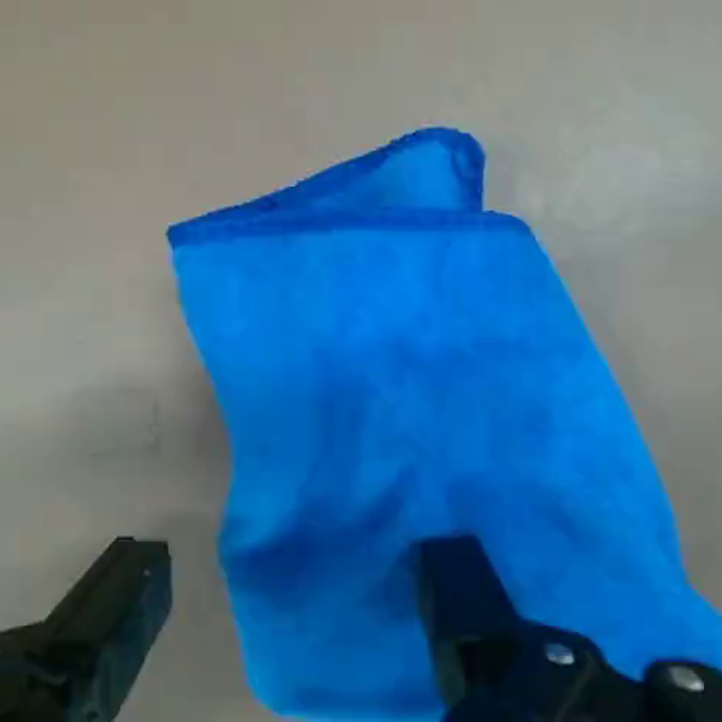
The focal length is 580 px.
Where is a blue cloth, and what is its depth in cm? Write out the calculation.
Location: (415, 387)
Opposite edges: (220, 542), (618, 388)
Apparent span = sqrt((618 - 220)^2 + (542 - 388)^2) = 427 px
Physical span: about 11.6 cm
Depth = focal length * physical span / apparent span = 580 * 11.6 / 427 = 15.8 cm
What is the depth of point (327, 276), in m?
0.147
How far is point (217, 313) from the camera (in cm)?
14.5
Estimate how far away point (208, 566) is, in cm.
20.1
